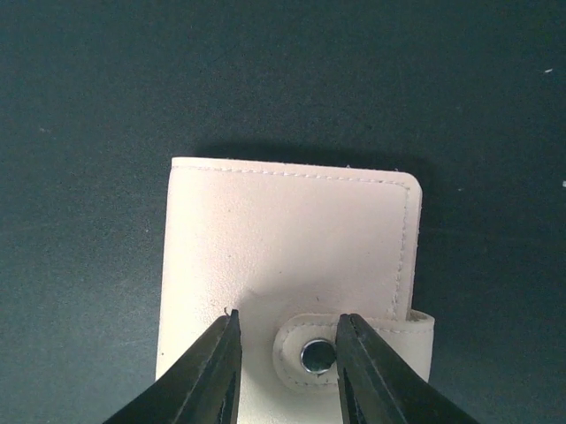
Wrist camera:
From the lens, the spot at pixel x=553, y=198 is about 10.5 cm away.
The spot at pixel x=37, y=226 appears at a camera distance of 12.7 cm.
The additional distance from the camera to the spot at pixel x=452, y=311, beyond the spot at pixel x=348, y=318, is 2.2 cm.
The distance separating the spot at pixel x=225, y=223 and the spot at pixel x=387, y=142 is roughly 5.8 cm.
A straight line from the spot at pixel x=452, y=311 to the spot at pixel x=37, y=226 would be 14.9 cm long.
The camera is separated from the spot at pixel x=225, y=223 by 9.9 cm.
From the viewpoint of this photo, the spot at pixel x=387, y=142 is 11.1 cm away.
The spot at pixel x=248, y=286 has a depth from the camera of 9.9 cm.
